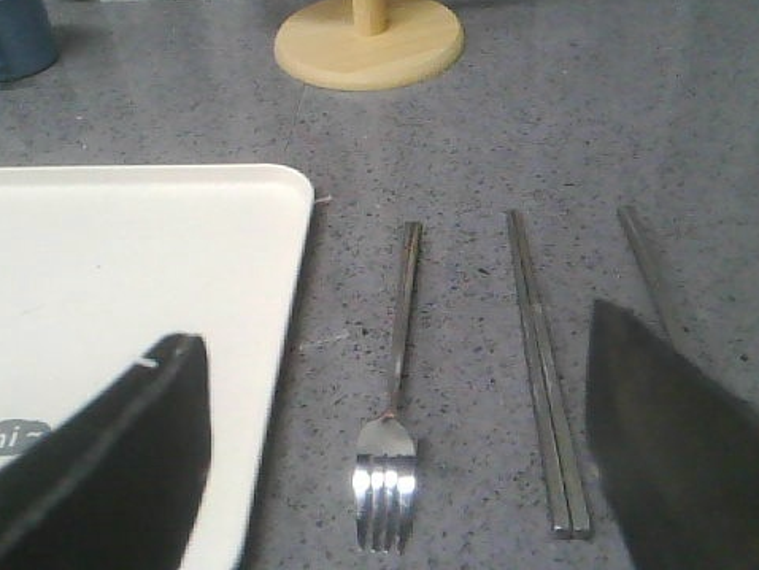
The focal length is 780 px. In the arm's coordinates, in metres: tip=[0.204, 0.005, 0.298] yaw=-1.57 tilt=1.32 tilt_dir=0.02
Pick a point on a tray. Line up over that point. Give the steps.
Tray: at (34, 280)
Going straight down, the gripper lands: below the image
Gap right in the image ≈ -0.210 m
Gap up in the image ≈ 0.231 m
Image right, in the arm's axes = (cos(yaw), sin(yaw)) = (cos(-1.57), sin(-1.57)) = (0.001, -1.000)
Image up, in the arm's axes = (-sin(yaw), cos(yaw)) = (1.000, 0.001)
Move = gap right * image right + gap up * image up = -0.210 * (0.001, -1.000) + 0.231 * (1.000, 0.001) = (0.231, 0.210) m
Target = tip + move = (0.204, 0.005) + (0.231, 0.210) = (0.435, 0.215) m
Length of the move = sqrt(0.231^2 + 0.210^2) = 0.312 m
Already lined up (within 0.02 m)? 0.312 >= 0.02, so no
